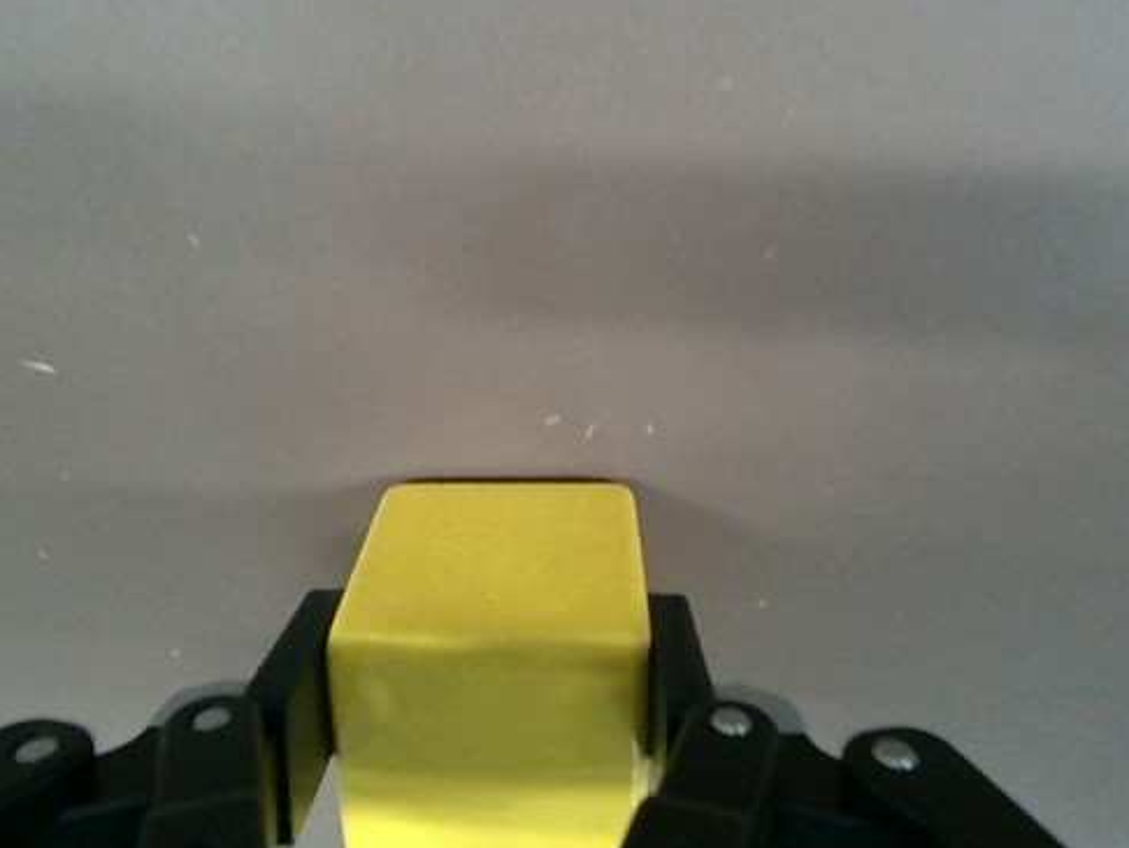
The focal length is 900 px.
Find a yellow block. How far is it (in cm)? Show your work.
Position in the image: (486, 654)
Edges: (328, 676), (646, 676)
Size in pixels = 646 - 328 = 318 px
True size: about 4.7 cm
Depth = focal length * true size / size in pixels = 900 * 4.7 / 318 = 13.3 cm
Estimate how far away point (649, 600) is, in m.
0.149
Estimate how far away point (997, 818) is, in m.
0.096
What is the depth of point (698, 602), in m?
0.190
